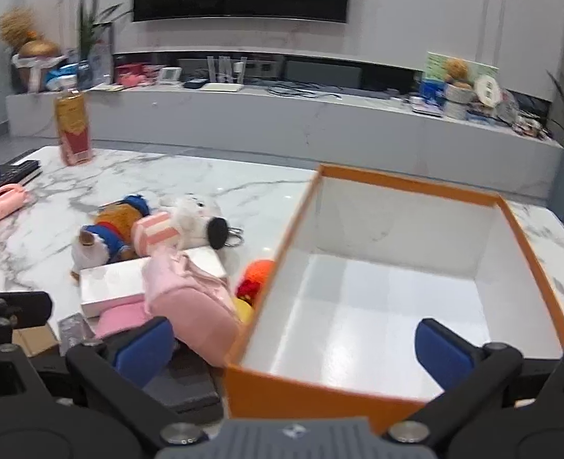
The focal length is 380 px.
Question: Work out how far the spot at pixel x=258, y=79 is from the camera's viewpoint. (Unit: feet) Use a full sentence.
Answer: From the lens, the spot at pixel x=258, y=79 is about 6.8ft away.

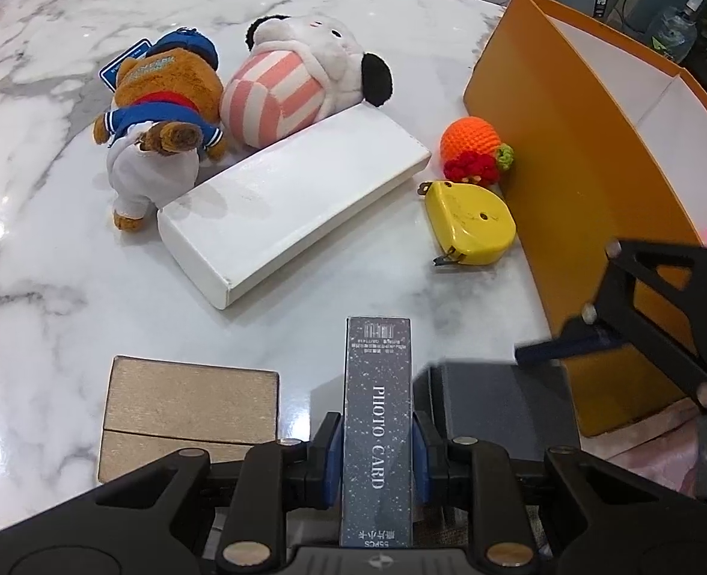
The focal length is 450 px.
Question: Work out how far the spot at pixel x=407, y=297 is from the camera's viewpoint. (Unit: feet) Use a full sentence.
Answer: From the lens, the spot at pixel x=407, y=297 is about 0.8ft away.

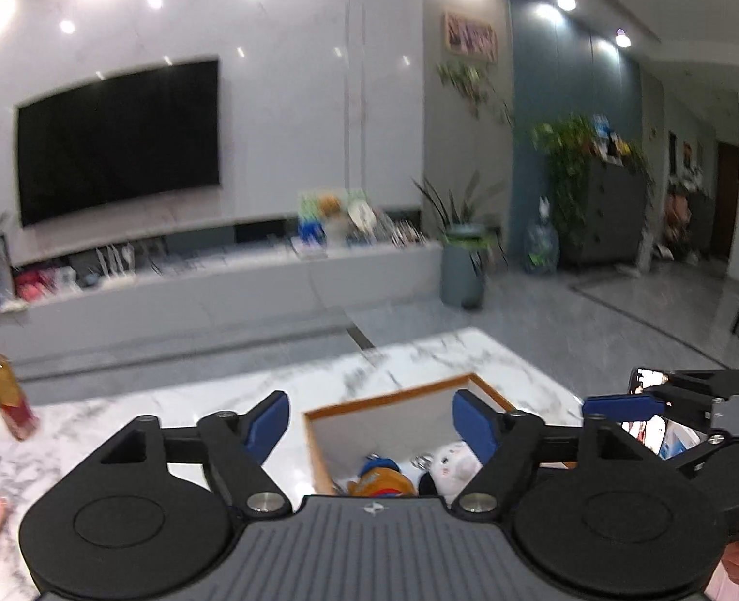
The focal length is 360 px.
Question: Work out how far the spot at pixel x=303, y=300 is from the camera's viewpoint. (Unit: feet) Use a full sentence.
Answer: From the lens, the spot at pixel x=303, y=300 is about 6.1ft away.

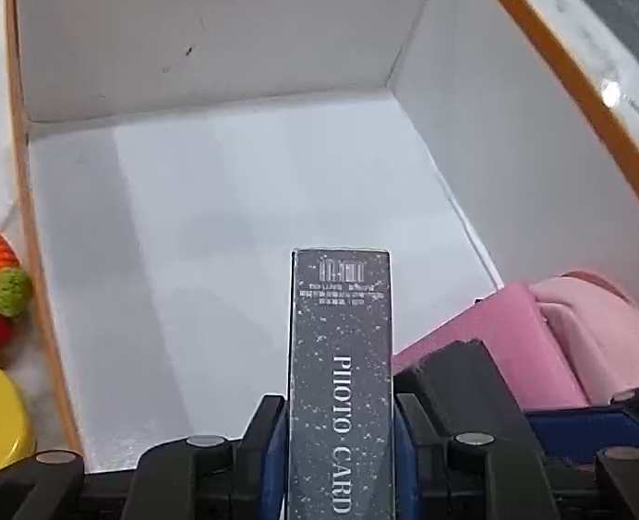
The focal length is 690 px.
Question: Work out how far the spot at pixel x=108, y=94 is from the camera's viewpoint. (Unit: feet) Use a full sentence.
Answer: From the lens, the spot at pixel x=108, y=94 is about 1.0ft away.

